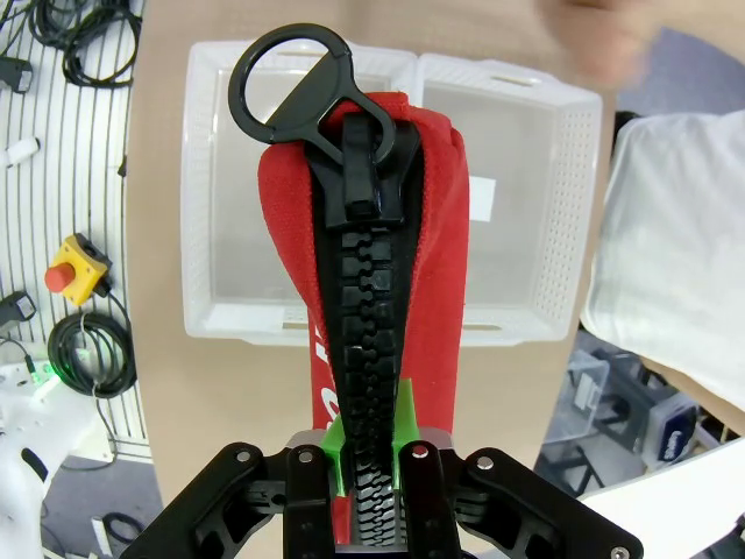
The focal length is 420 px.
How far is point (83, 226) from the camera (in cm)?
52.9
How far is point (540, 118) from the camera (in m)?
0.45
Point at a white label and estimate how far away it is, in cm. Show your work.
Pixel: (482, 186)
Edge pixels: (482, 177), (482, 220)
Size in pixels = 220 - 177 = 43 px
Physical size: about 5.0 cm
Distance from the camera = focal length * physical size / size in pixels = 420 * 5.0 / 43 = 48.8 cm
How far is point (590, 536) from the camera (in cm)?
7.0
